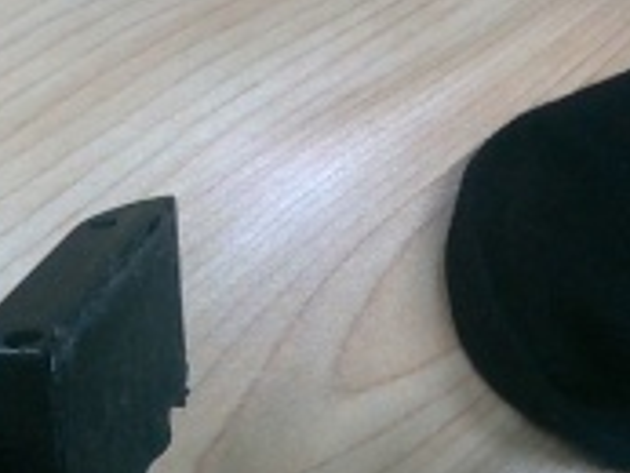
- depth of the spot at (191, 362)
Report lengths in m.
- 0.13m
- Straight-line distance, the spot at (609, 23) to the spot at (278, 70)? Report lengths in m.
- 0.08m
- I'd like to know the distance between the spot at (238, 409) and the spot at (191, 362). Report lengths in m.
- 0.01m
- What depth would a depth sensor at the camera report for the spot at (278, 70)? Report lengths in m.
- 0.16m
- Check if the spot at (599, 67) is closer to camera than the spot at (569, 434).
- no
- Which one's nearer, the spot at (289, 420) or the spot at (609, 23)?
- the spot at (289, 420)
